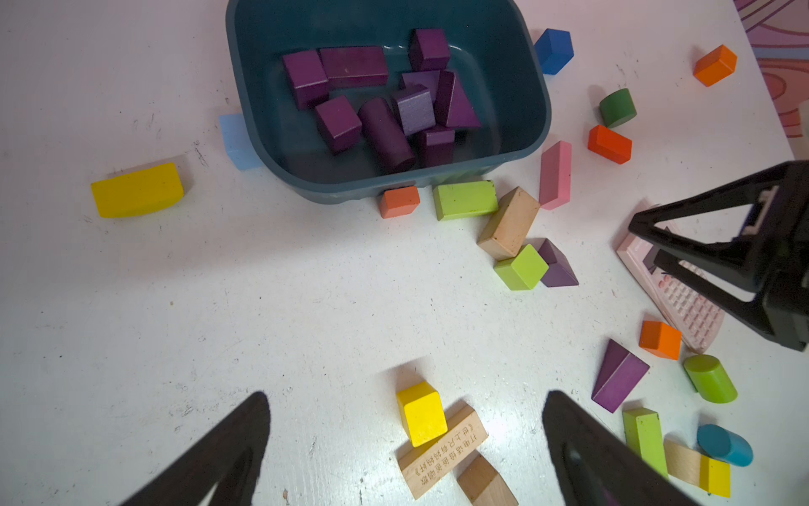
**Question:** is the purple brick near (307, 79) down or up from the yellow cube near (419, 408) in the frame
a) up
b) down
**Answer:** a)

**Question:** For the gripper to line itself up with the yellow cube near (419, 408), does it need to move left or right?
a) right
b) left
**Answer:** a)

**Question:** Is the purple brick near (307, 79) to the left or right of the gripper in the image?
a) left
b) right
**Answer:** a)

